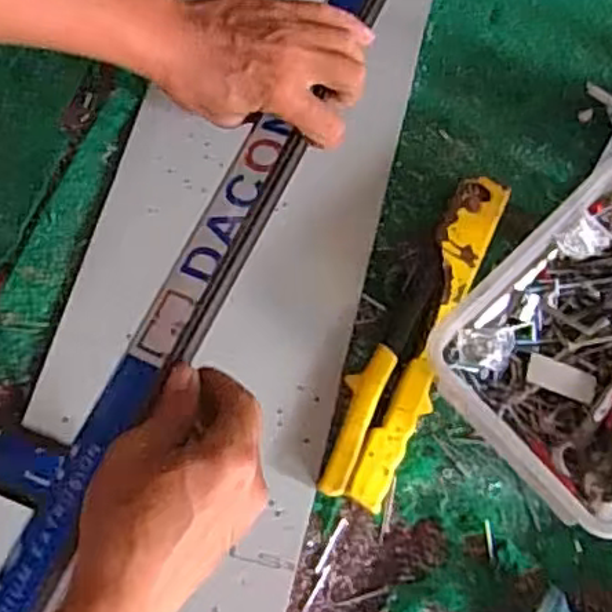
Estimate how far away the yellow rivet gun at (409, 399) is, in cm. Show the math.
Edge pixels: (470, 178), (348, 500)
True span ≈ 24.1 cm
Apparent span = √((470 - 348)² + (500 - 178)²) = 344 px
Focal length ≈ 790 px
Depth = focal length × true span / apparent span = 790 × 24.1 / 344 = 55.3 cm
